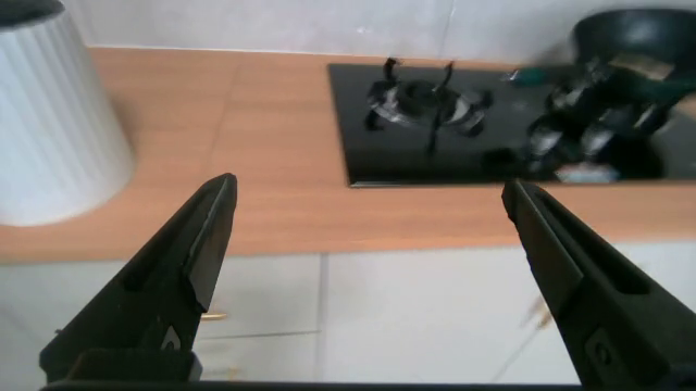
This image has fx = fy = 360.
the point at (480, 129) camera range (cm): 59
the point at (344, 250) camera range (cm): 42
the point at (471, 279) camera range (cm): 54
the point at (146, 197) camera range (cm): 43
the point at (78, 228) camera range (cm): 39
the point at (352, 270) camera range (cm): 49
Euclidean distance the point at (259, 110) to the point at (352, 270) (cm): 30
